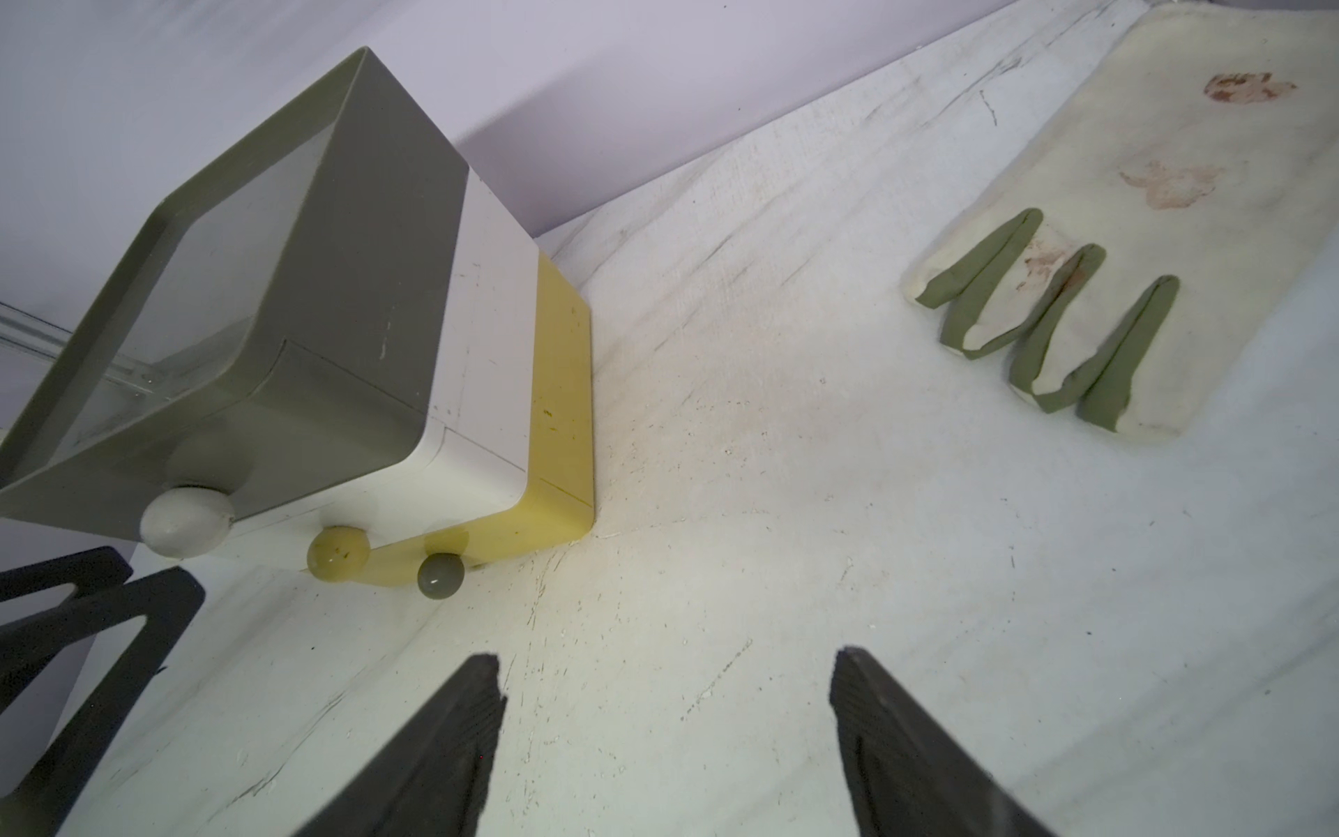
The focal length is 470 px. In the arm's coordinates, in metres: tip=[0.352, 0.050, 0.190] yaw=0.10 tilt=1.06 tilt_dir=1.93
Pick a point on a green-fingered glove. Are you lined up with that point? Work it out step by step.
Green-fingered glove: at (1127, 254)
Where the gripper would land, going straight down: (814, 696)
Offset right in the image ≈ 0.194 m
Offset up in the image ≈ 0.188 m
Image right, in the arm's axes = (cos(yaw), sin(yaw)) = (cos(0.10), sin(0.10)) = (0.995, 0.100)
Image up, in the arm's axes = (-sin(yaw), cos(yaw)) = (-0.100, 0.995)
Move = offset right · image right + offset up · image up = 0.194 · (0.995, 0.100) + 0.188 · (-0.100, 0.995) = (0.174, 0.206) m
Goal = tip + move = (0.352, 0.050) + (0.174, 0.206) = (0.526, 0.256) m
Distance to move = √(0.174² + 0.206²) = 0.270 m
Lined up (within 0.02 m)? 0.270 ≥ 0.02, so no
